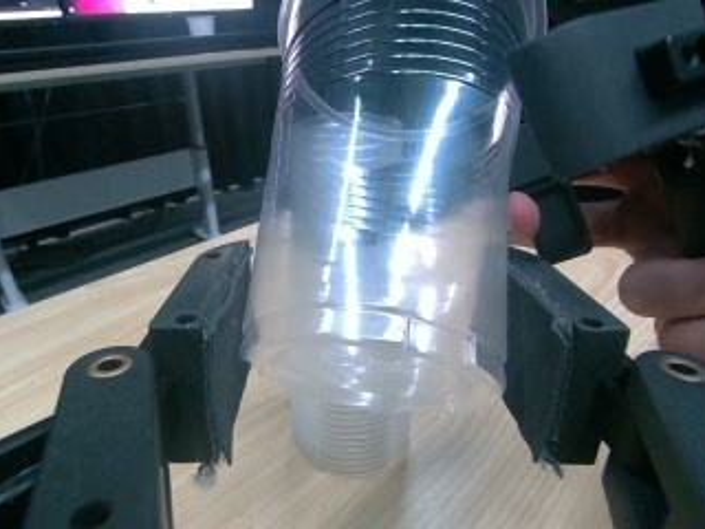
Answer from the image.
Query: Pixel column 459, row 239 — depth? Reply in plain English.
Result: From the lens, pixel column 459, row 239 is about 3.1 inches away.
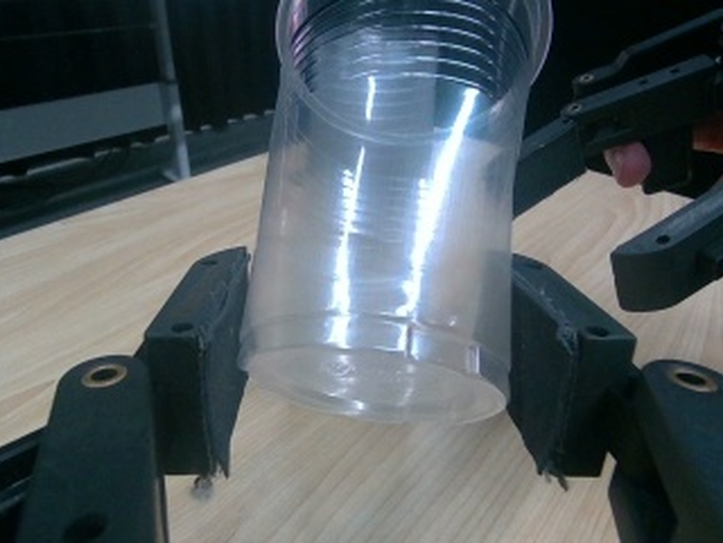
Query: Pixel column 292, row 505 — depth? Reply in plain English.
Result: From the lens, pixel column 292, row 505 is about 8.7 inches away.
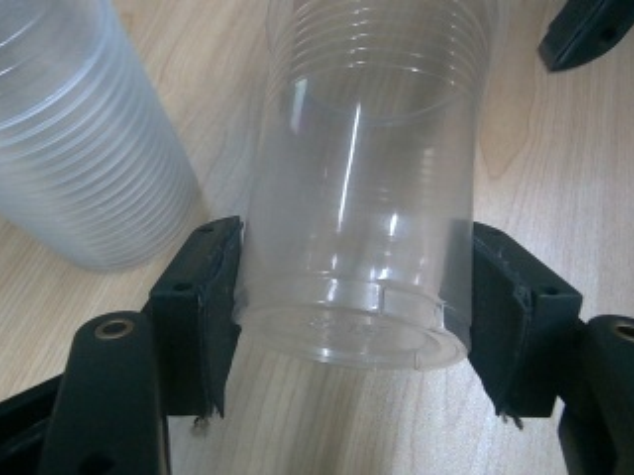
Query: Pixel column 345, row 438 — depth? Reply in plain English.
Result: From the lens, pixel column 345, row 438 is about 6.0 inches away.
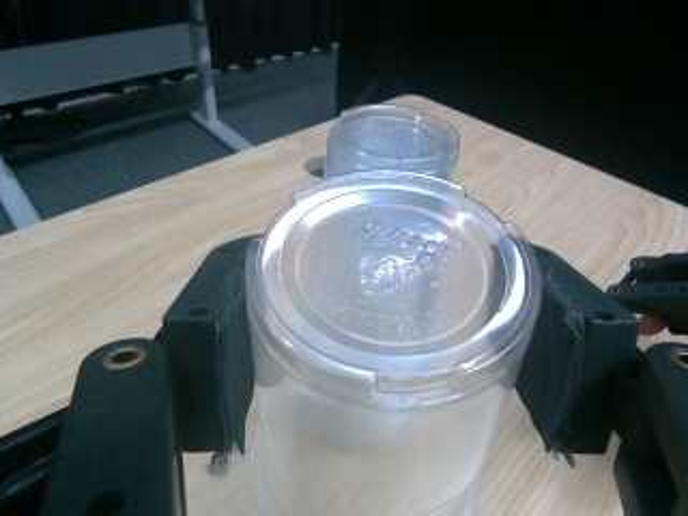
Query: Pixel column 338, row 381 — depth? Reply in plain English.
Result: From the lens, pixel column 338, row 381 is about 3.0 inches away.
